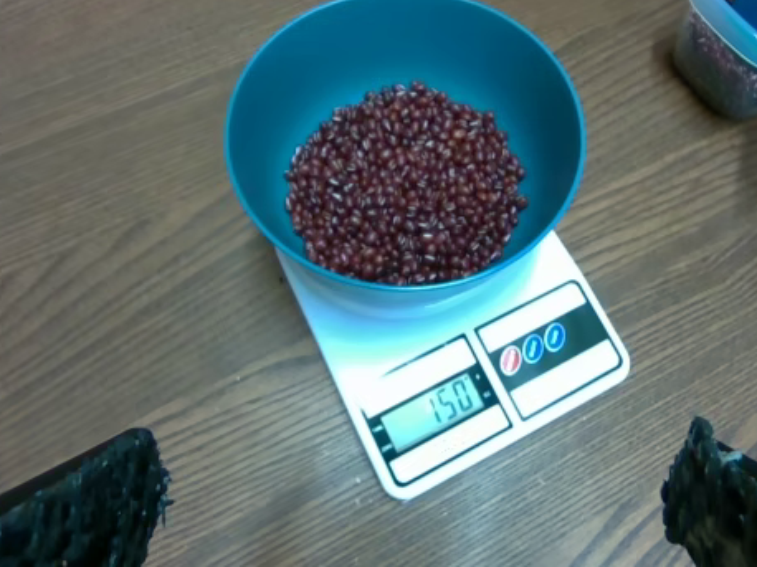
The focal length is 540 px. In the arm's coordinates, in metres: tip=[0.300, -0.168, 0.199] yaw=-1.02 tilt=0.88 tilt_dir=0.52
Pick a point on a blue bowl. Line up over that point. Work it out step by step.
Blue bowl: pixel (382, 38)
Where the gripper would land: (407, 492)
Gap right in the image ≈ -0.020 m
Gap up in the image ≈ 0.229 m
Image right, in the arm's axes = (cos(yaw), sin(yaw)) = (cos(-1.02), sin(-1.02)) = (0.523, -0.852)
Image up, in the arm's axes = (-sin(yaw), cos(yaw)) = (0.852, 0.523)
Move = gap right × image right + gap up × image up = -0.020 × (0.523, -0.852) + 0.229 × (0.852, 0.523) = (0.185, 0.137) m
Target = tip + move = (0.300, -0.168) + (0.185, 0.137) = (0.485, -0.031) m
Length of the move = √(0.185² + 0.137²) = 0.230 m
Lined up already (within 0.02 m)? 0.230 ≥ 0.02, so no
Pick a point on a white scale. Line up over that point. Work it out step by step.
White scale: pixel (460, 371)
Where the gripper would land: (407, 492)
Gap right in the image ≈ 0.027 m
Gap up in the image ≈ 0.061 m
Image right, in the arm's axes = (cos(yaw), sin(yaw)) = (cos(-1.02), sin(-1.02)) = (0.523, -0.852)
Image up, in the arm's axes = (-sin(yaw), cos(yaw)) = (0.852, 0.523)
Move = gap right × image right + gap up × image up = 0.027 × (0.523, -0.852) + 0.061 × (0.852, 0.523) = (0.066, 0.009) m
Target = tip + move = (0.300, -0.168) + (0.066, 0.009) = (0.366, -0.159) m
Length of the move = √(0.066² + 0.009²) = 0.067 m
Lined up already (within 0.02 m)? 0.067 ≥ 0.02, so no
